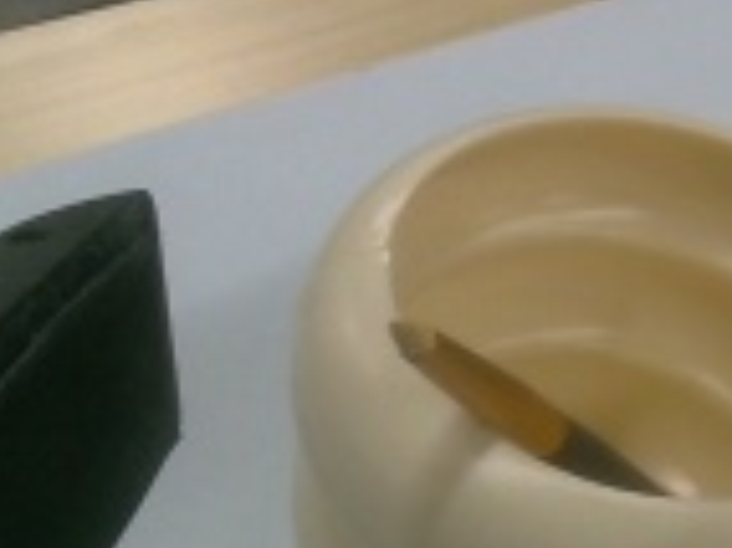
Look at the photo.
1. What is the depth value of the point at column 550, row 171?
About 0.190 meters
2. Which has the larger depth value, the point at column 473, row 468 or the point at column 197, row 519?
The point at column 197, row 519
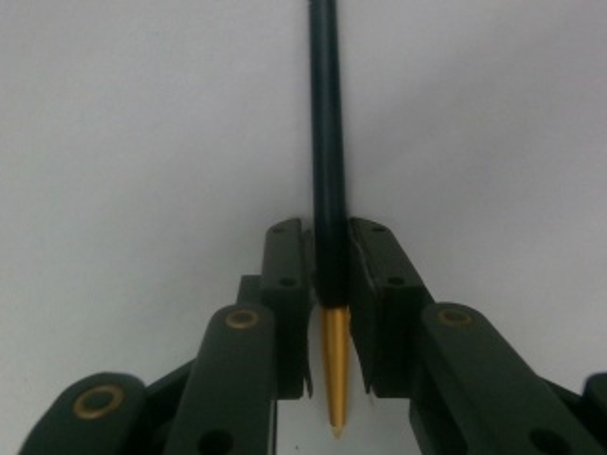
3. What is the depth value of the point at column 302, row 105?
About 0.101 meters
